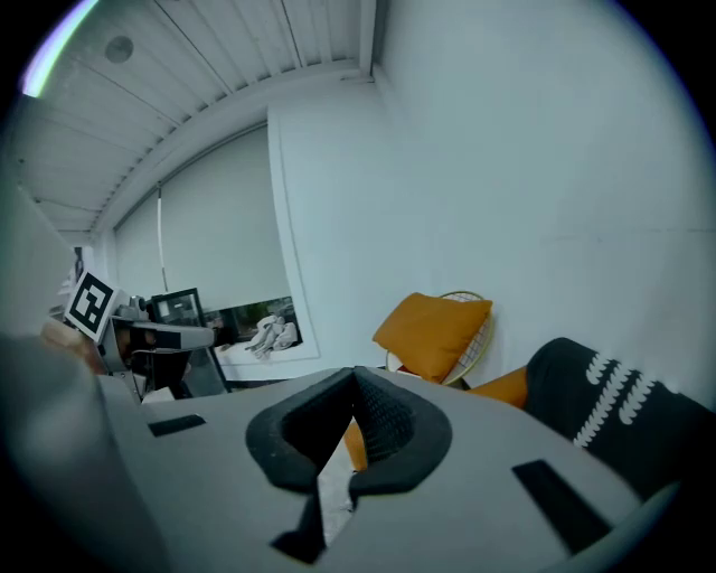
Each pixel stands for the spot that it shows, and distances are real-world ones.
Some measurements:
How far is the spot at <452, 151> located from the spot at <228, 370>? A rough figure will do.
roughly 229 centimetres
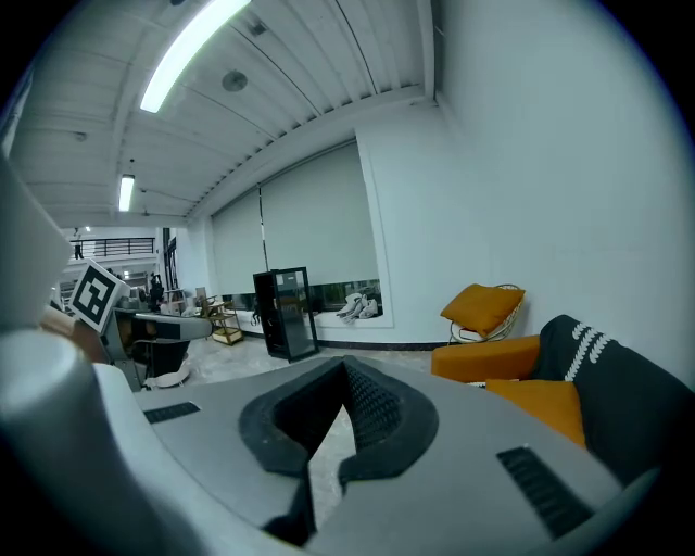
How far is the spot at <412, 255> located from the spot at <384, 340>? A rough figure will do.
roughly 92 centimetres
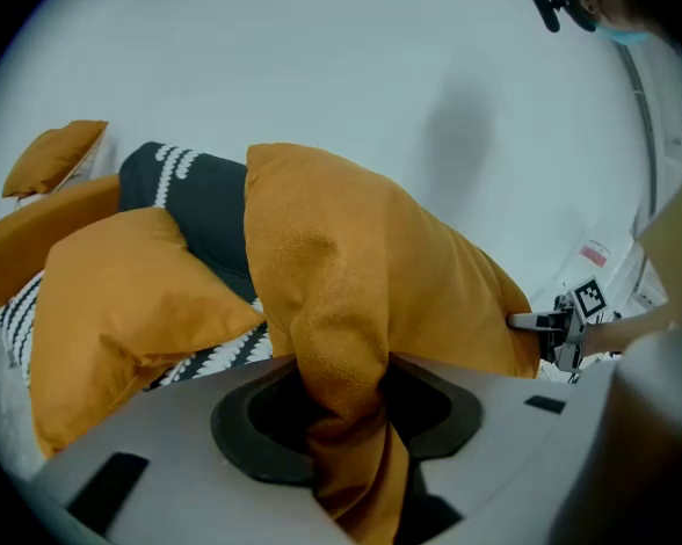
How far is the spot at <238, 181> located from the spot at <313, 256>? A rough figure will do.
roughly 49 centimetres
